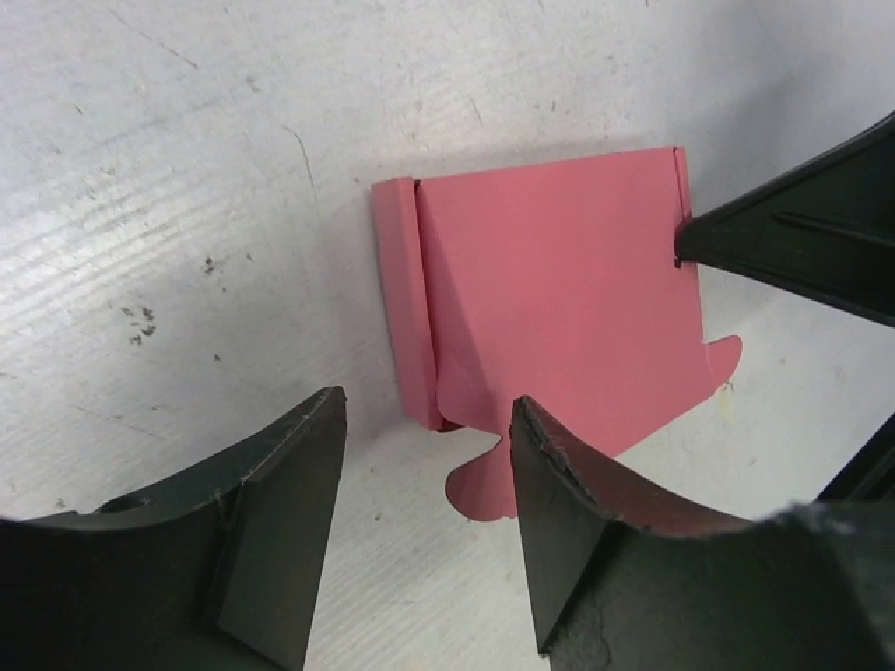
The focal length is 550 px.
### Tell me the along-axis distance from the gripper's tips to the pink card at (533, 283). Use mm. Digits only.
48

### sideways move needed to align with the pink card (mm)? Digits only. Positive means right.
33

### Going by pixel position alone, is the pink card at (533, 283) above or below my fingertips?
above

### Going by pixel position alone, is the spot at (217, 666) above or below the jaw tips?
below

